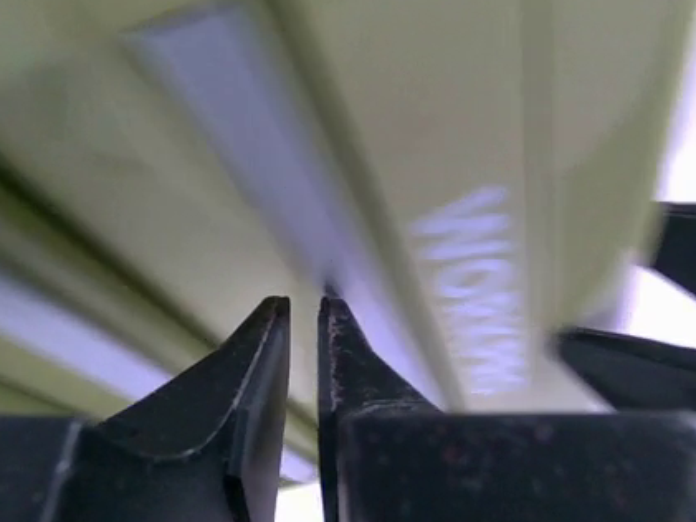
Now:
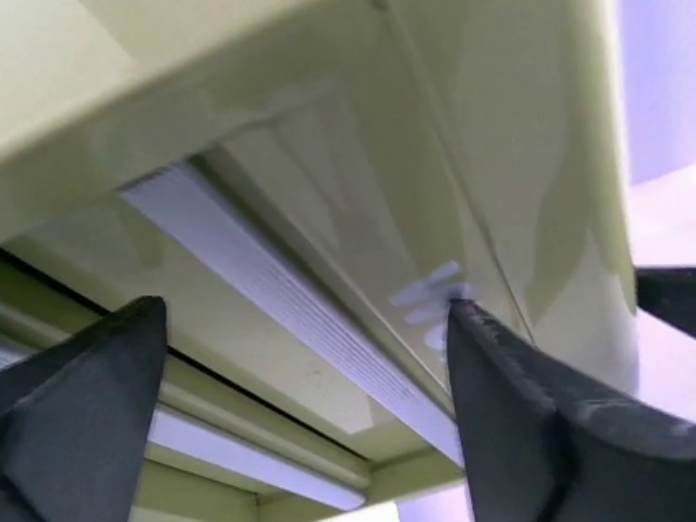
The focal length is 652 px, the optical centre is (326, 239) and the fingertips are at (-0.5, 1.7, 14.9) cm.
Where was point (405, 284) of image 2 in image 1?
[442, 204]
